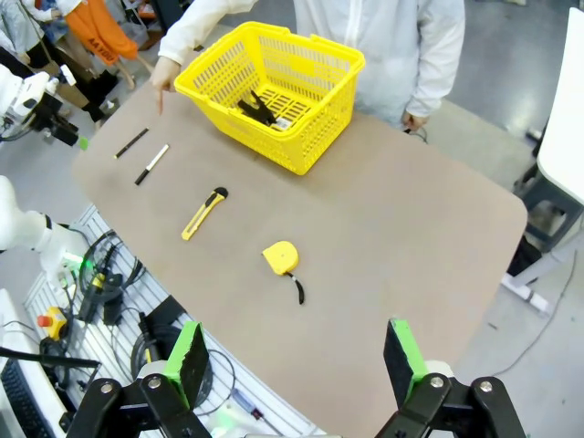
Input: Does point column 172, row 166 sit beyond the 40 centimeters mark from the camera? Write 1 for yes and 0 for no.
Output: 1
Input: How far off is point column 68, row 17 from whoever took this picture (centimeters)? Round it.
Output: About 168 centimeters
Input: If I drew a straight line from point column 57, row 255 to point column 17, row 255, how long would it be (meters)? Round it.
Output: About 1.97 meters
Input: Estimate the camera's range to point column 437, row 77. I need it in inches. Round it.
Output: About 28 inches
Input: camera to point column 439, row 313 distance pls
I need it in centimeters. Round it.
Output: About 54 centimeters
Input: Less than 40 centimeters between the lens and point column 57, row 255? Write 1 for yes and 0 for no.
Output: 0
